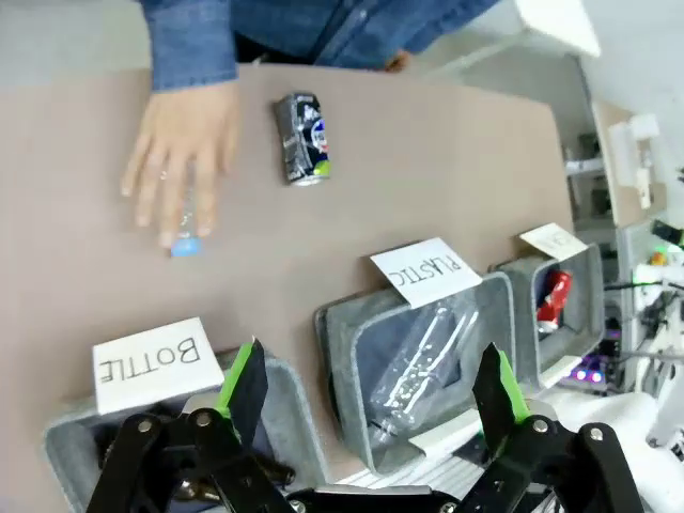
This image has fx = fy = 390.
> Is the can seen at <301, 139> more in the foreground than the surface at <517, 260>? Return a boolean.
true
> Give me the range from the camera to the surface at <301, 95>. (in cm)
about 44.4 centimeters
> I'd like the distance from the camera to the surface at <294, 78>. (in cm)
about 49.1 centimeters
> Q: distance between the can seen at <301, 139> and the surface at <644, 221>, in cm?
about 191.3 centimeters
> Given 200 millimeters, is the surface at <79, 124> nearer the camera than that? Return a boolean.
false
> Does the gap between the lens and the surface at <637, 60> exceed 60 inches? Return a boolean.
true
